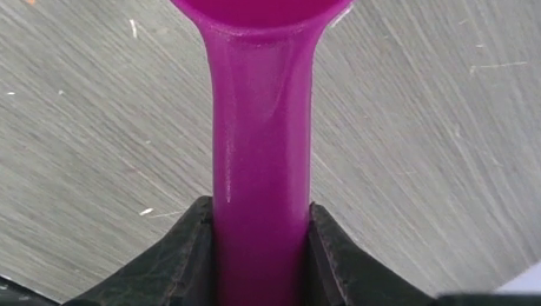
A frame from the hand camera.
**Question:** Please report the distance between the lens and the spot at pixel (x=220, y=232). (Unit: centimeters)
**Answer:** 11.7 cm

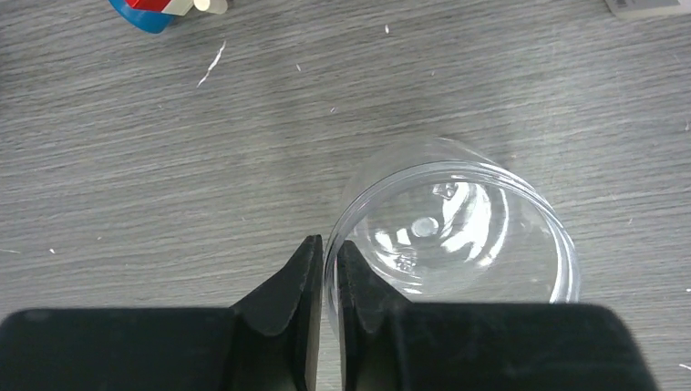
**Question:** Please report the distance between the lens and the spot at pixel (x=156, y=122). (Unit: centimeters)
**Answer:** 20.0 cm

